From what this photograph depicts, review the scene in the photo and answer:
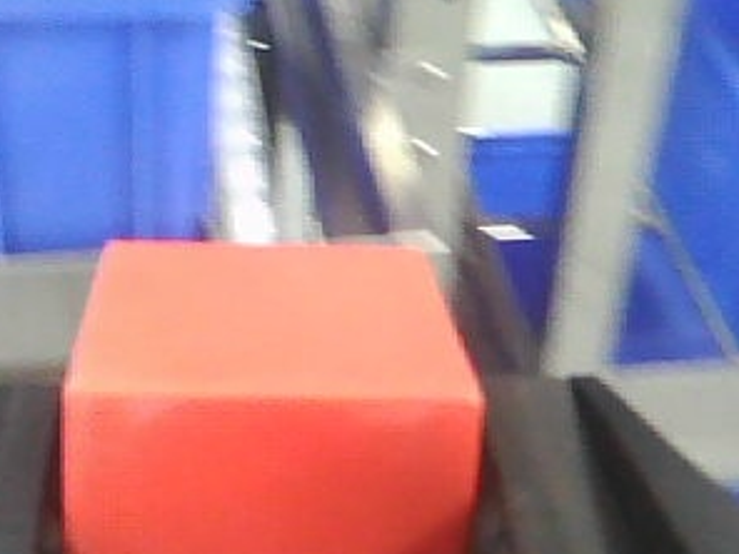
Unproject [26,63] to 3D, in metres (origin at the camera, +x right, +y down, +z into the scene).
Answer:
(-0.139, -0.086, 0.487)

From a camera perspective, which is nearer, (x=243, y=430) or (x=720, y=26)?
(x=243, y=430)

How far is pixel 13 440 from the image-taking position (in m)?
0.101

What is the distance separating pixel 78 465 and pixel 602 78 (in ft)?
2.051

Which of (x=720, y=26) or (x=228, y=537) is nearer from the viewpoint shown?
(x=228, y=537)

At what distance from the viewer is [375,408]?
0.327 feet

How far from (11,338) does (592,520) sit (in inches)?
20.18

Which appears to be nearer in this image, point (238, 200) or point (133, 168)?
point (133, 168)

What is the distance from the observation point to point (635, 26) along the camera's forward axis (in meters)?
0.673

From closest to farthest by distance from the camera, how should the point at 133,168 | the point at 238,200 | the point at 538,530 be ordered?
the point at 538,530 < the point at 133,168 < the point at 238,200

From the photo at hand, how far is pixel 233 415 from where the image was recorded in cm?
9.8

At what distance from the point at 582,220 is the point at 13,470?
2.202 feet

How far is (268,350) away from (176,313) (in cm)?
1.0

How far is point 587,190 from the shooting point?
73.6 centimetres

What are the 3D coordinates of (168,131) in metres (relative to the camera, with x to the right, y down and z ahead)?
(-0.086, -0.062, 0.524)

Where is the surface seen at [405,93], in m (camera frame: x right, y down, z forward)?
(0.021, -0.105, 0.705)

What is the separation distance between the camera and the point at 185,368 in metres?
0.100

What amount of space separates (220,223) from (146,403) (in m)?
0.520

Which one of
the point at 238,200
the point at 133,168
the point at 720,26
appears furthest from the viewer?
the point at 720,26

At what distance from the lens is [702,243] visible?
95.6 cm

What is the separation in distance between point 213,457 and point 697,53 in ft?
3.035

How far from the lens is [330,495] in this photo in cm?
10.3

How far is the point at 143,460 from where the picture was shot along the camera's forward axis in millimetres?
99
